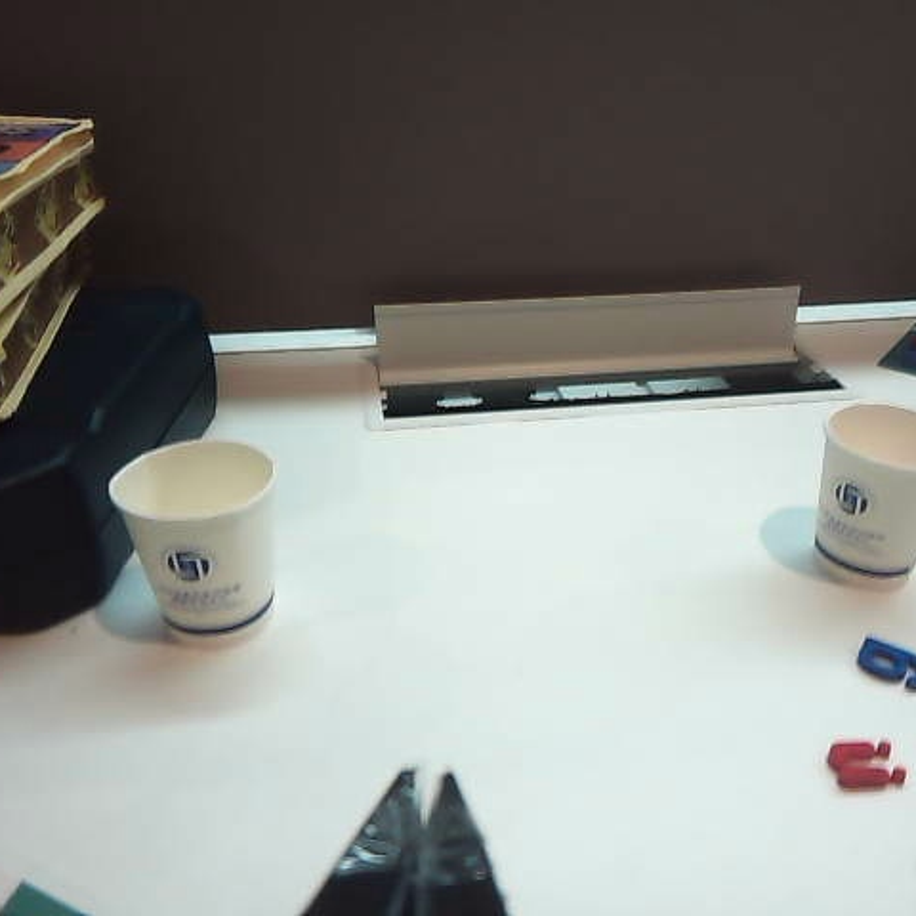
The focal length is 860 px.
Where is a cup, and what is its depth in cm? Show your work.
Location: (901, 491)
Endpoints: (830, 569), (914, 410)
Apparent size = sqrt((914 - 830)^2 + (569 - 410)^2) = 180 px
Real size ≈ 10.0 cm
Depth = focal length * real size / apparent size = 860 * 10.0 / 180 = 47.8 cm
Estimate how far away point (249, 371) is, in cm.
71.9
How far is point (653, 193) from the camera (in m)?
0.725
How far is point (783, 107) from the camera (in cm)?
70.6
